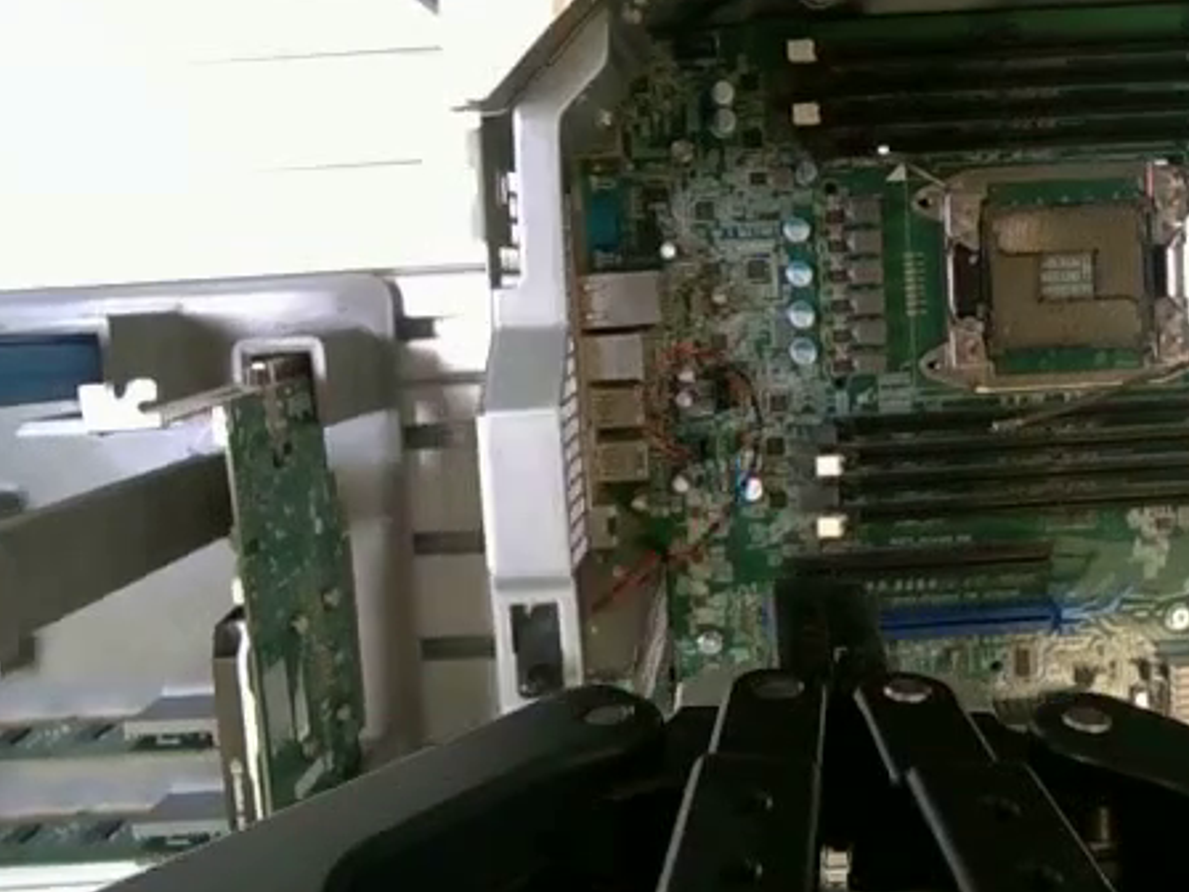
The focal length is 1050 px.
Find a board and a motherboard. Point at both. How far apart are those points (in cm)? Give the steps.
Board: pixel (797, 261), depth ≈ 35.2 cm
Motherboard: pixel (1039, 327), depth ≈ 35.5 cm
Difference in the image plane ≈ 8.5 cm
Depth difference = 35.5 - 35.2 = 0.3 cm
Straight-line distance = √(difference in the image plane² + depth difference²) = √(8.5² + 0.3²) = 8.5 cm
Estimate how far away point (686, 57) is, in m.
0.352
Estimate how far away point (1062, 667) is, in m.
0.363
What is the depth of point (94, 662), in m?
0.376
